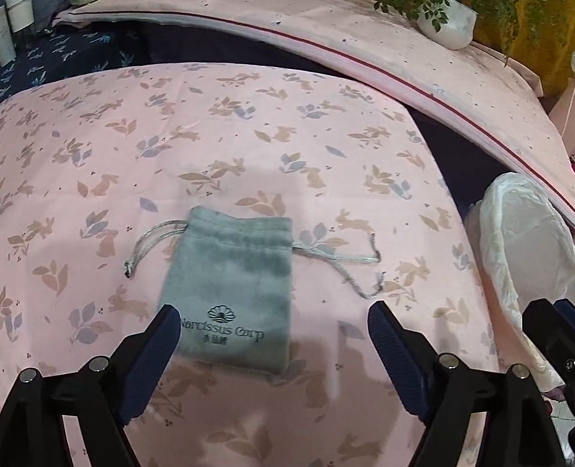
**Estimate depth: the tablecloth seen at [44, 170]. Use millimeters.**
Roughly 182 mm

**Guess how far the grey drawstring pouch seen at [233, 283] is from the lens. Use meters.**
Roughly 0.165 m

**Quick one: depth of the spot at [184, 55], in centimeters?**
Roughly 55.8 cm

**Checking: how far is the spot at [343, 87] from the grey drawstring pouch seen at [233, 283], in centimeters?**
Roughly 28.7 cm

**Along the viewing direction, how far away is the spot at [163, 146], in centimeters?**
Roughly 21.7 cm

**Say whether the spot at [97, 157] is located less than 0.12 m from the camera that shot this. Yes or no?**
No

